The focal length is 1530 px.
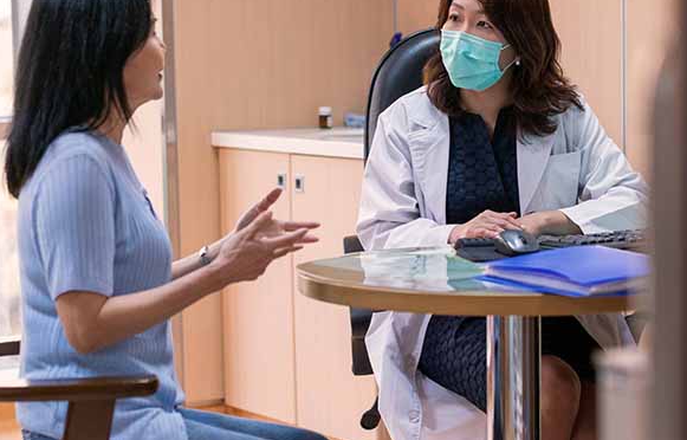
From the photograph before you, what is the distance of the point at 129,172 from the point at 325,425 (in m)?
1.91

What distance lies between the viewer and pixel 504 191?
2837mm

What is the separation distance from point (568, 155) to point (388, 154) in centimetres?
34

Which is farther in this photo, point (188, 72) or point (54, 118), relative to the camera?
point (188, 72)

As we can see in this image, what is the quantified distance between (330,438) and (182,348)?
0.62 metres

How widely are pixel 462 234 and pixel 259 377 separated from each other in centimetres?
195

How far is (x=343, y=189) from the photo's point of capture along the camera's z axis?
3884 millimetres

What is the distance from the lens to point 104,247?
2.06m

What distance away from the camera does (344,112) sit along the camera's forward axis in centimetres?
468

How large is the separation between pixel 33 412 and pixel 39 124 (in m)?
0.40

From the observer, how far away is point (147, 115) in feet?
14.6

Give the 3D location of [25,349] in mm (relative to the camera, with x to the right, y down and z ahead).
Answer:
(-446, 182, 2164)

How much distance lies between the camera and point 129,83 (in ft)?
7.32

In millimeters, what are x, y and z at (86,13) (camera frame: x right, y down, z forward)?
(-361, -290, 2178)

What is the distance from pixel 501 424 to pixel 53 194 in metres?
0.77

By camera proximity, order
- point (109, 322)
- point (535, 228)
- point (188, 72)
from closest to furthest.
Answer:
1. point (109, 322)
2. point (535, 228)
3. point (188, 72)

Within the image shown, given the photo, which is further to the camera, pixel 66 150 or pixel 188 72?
pixel 188 72

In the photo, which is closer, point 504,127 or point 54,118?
point 54,118

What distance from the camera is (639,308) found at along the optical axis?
6.62ft

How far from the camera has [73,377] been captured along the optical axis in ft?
6.78

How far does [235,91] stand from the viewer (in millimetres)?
4450

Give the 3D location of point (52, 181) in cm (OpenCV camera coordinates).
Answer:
(-39, -5, 207)

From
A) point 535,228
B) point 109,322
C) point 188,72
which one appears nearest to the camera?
point 109,322
